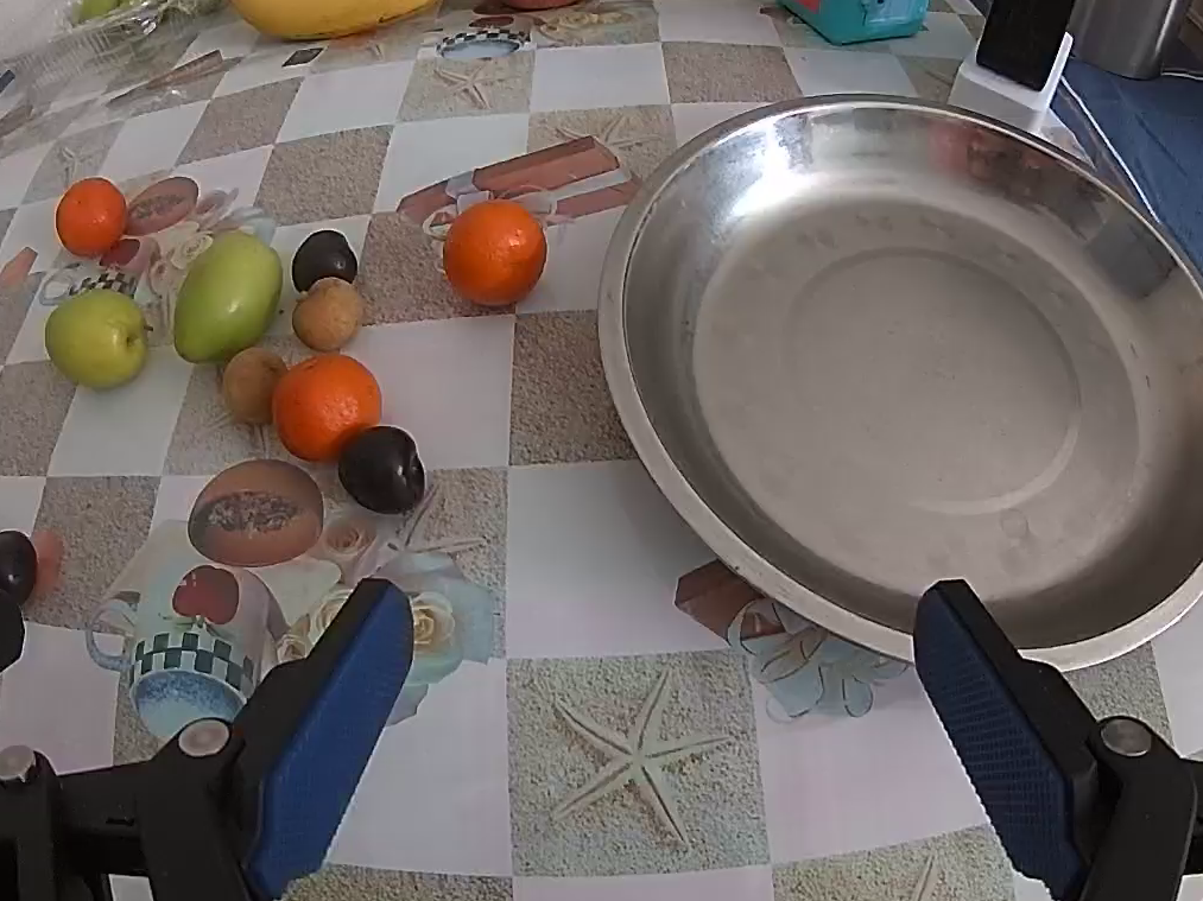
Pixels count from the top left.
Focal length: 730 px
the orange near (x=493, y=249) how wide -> About 3.5 cm
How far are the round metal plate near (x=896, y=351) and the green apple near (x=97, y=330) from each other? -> About 29.5 cm
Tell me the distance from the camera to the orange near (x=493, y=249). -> About 23.2 cm
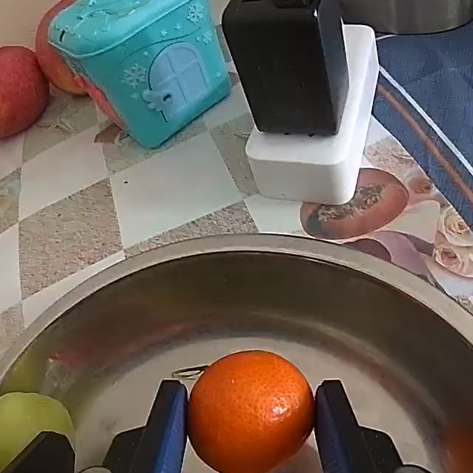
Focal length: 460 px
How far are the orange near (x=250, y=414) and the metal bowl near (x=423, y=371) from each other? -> About 7.3 cm
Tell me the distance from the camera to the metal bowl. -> About 14.7 cm
